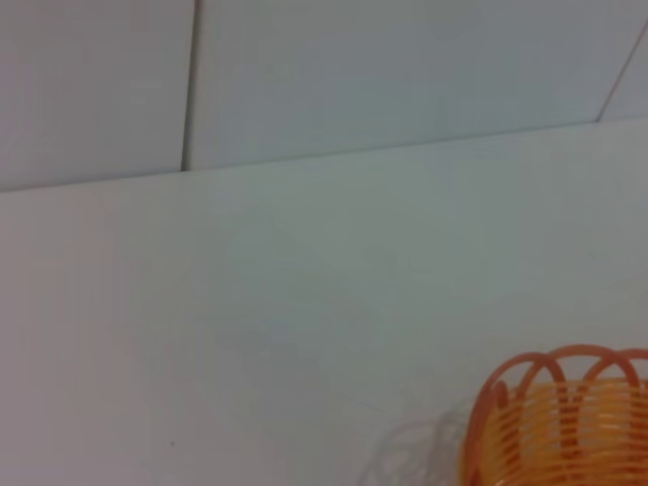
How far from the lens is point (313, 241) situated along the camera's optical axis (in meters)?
0.33

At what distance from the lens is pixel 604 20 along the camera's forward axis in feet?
1.53

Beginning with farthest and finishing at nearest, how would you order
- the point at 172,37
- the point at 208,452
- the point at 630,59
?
the point at 630,59, the point at 172,37, the point at 208,452

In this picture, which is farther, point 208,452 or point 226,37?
point 226,37

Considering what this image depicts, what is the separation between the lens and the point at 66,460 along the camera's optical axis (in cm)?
20.4

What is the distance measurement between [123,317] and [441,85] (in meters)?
0.27

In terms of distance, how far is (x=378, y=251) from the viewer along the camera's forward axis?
33.1cm

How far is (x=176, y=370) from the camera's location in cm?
24.2

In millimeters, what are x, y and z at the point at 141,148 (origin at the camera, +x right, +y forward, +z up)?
(-94, 333, 53)

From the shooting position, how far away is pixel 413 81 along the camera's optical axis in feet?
1.33

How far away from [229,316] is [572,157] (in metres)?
0.33

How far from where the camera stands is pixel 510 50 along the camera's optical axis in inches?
17.05

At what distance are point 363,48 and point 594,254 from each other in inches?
7.24

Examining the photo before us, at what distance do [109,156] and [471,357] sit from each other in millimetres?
209

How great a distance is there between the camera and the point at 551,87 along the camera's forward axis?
0.48m

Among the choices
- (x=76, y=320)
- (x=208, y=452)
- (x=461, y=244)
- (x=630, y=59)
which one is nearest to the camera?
(x=208, y=452)

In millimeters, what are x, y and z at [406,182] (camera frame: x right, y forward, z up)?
(58, 397, 41)

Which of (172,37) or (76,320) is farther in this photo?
(172,37)

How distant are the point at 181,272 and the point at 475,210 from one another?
0.630 feet

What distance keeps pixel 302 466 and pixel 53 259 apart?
0.15m

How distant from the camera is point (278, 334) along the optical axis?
26.8cm

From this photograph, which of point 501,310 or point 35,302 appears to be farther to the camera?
point 501,310

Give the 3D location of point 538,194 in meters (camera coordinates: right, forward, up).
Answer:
(0.149, 0.418, 0.035)
